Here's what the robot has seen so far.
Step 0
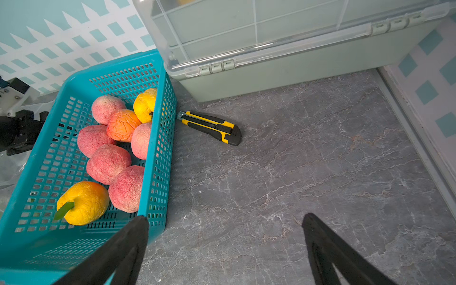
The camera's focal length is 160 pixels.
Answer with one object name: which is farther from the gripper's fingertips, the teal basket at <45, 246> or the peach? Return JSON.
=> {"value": "teal basket"}
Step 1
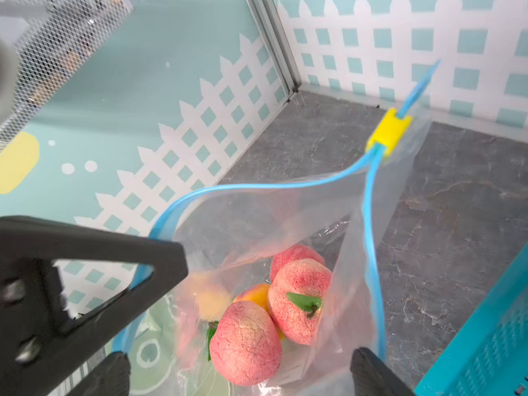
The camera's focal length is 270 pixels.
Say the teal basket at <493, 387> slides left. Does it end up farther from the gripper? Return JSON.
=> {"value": false}
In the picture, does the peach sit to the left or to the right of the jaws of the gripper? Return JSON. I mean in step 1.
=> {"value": "right"}
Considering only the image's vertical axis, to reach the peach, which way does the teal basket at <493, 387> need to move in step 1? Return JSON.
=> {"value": "up"}
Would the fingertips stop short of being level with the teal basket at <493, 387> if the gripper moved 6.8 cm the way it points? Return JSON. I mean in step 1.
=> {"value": true}
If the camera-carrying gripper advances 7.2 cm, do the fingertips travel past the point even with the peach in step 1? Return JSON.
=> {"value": false}
